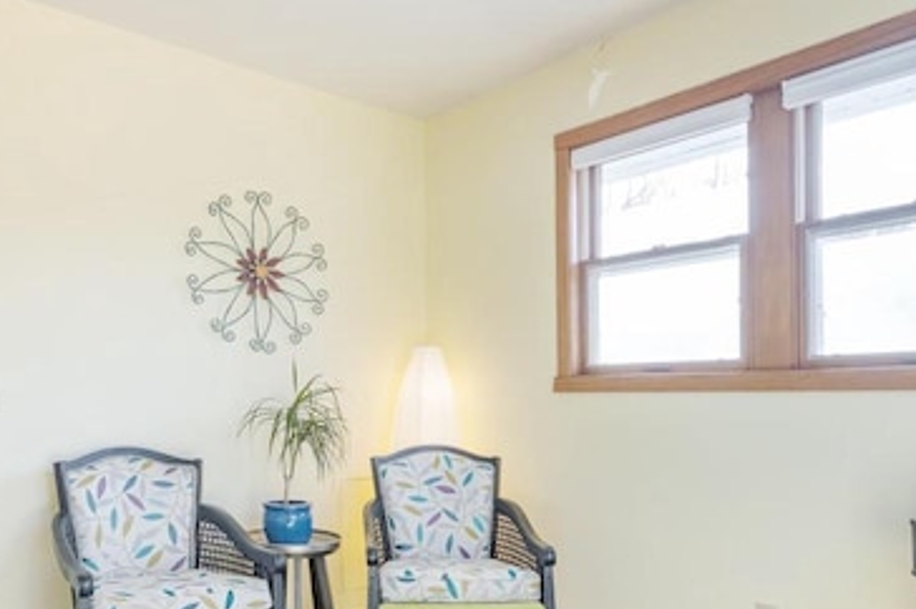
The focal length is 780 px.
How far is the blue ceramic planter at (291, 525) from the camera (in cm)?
306.4
